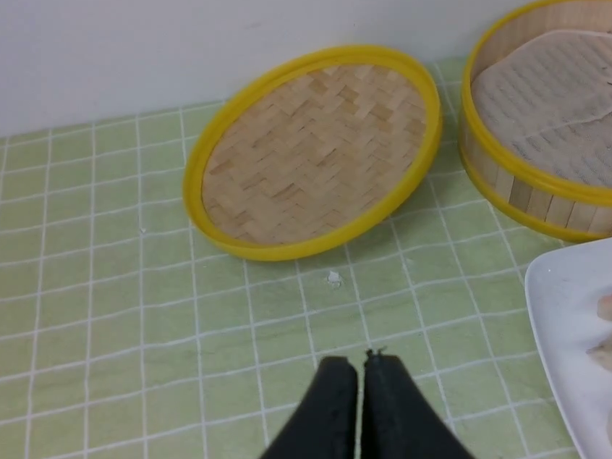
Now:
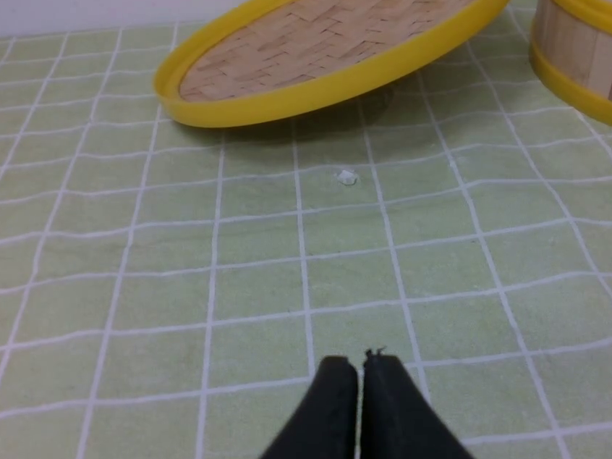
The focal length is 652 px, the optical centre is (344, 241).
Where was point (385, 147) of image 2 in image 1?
[358, 248]
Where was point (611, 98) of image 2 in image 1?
[510, 203]
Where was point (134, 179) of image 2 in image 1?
[188, 290]
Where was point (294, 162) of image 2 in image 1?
[296, 268]
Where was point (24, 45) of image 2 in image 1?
[61, 141]
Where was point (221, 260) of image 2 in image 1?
[261, 360]
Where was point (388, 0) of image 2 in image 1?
[349, 104]
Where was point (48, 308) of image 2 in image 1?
[161, 408]
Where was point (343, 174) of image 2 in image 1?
[331, 276]
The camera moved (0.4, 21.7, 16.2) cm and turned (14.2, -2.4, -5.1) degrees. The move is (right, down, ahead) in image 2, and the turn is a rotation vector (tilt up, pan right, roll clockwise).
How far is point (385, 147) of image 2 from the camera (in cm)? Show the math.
Same point in image 1: (358, 248)
Lens distortion: small
Corrected for the turn = (358, 248) rotated by (-14.2, 2.4, 5.1) degrees = (378, 416)
Shift in y = 416 - 147 = 269 px
Pixels from centre = 416 - 241 = 175 px
Depth = (focal length * move down - pixels from centre * move ahead) / shift = (652 * 21.7 - 175 * 16.2) / 269 = (14148.4 - 2835) / 269 = 11313.4 / 269 = 42.1 cm
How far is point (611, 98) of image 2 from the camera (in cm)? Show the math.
Same point in image 1: (510, 203)
Lens distortion: small
Corrected for the turn = (510, 203) rotated by (-14.2, 2.4, 5.1) degrees = (539, 383)
Shift in y = 383 - 98 = 285 px
Pixels from centre = 383 - 241 = 142 px
Depth = (focal length * move down - pixels from centre * move ahead) / shift = (652 * 21.7 - 142 * 16.2) / 285 = (14148.4 - 2300.4) / 285 = 11848 / 285 = 41.6 cm
